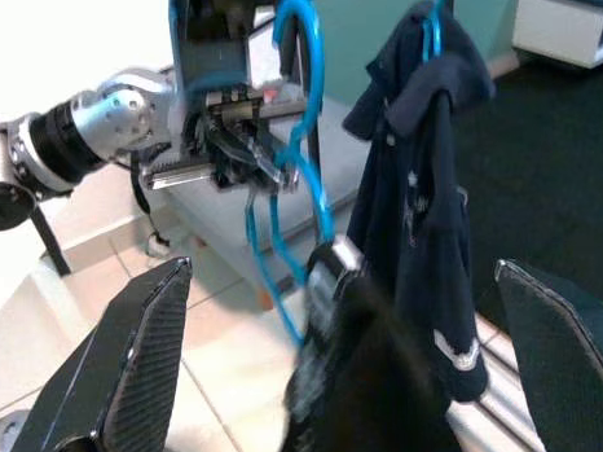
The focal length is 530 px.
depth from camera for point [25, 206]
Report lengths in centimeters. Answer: About 38.6 centimetres
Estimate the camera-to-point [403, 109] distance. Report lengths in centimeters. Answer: About 51.0 centimetres
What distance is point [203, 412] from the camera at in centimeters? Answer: About 95.1 centimetres
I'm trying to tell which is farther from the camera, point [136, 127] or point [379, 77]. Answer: Point [379, 77]
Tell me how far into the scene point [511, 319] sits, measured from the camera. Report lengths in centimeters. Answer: About 10.7 centimetres
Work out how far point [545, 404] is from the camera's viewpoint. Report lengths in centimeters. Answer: About 9.1 centimetres
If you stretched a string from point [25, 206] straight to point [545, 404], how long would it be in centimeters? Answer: About 38.8 centimetres
